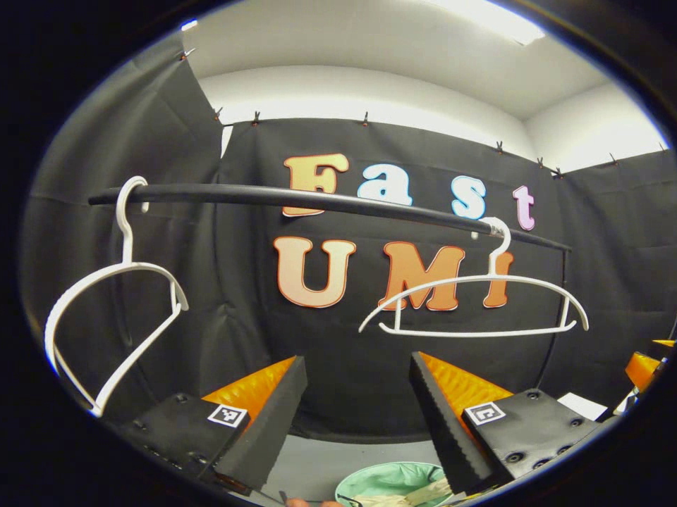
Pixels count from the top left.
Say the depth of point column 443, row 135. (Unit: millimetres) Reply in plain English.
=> I'd estimate 1004 millimetres.
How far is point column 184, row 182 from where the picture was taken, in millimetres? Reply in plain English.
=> It's about 661 millimetres away.
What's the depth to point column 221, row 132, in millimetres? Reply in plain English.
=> That's 891 millimetres.
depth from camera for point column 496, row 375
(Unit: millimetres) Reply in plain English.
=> The camera is 867 millimetres from point column 496, row 375.
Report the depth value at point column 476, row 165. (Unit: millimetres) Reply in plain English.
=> I'd estimate 974 millimetres.
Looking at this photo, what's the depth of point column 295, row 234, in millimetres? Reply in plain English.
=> About 924 millimetres.
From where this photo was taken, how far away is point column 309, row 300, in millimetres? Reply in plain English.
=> Its depth is about 917 millimetres.
